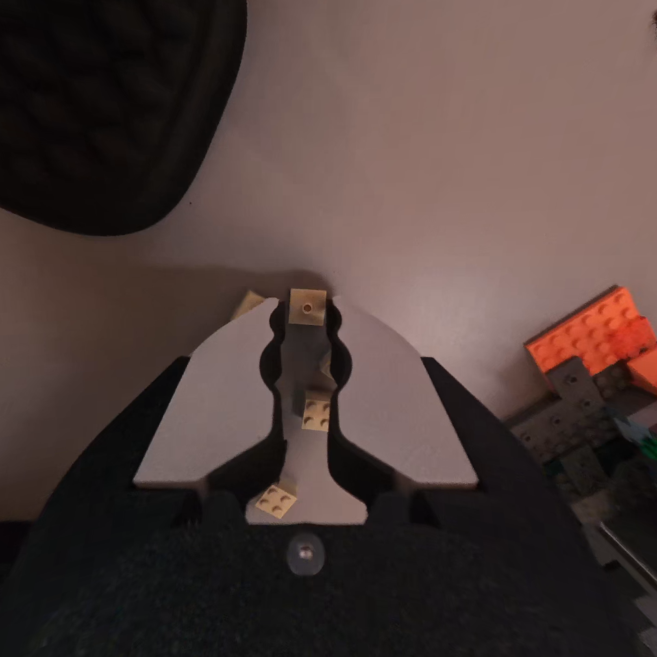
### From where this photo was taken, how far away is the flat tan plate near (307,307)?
14.4 cm.

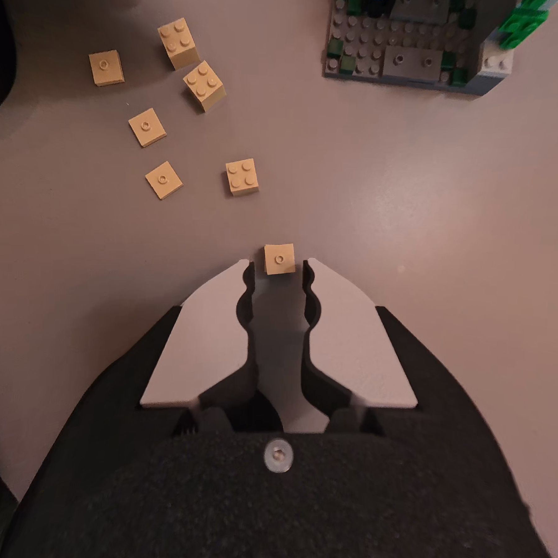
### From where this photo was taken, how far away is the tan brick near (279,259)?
14.2 cm.

